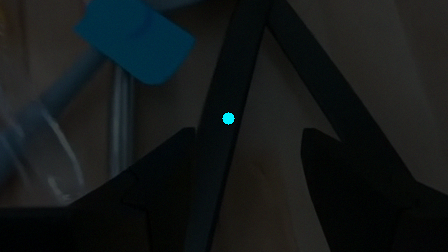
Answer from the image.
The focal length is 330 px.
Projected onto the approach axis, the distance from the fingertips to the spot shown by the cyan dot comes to 0.048 metres.
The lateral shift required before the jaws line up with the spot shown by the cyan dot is 0.007 metres left.
